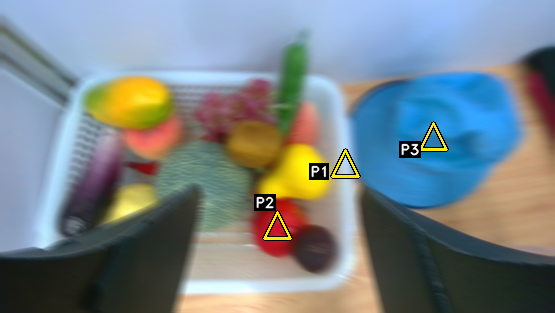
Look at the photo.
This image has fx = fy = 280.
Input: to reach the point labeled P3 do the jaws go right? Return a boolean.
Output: true
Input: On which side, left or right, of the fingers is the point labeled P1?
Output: Looks like right.
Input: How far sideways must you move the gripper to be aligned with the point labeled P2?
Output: It's 0.5 centimetres to the left.
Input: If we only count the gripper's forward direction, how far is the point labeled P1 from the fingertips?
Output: I'd say 13.9 centimetres.
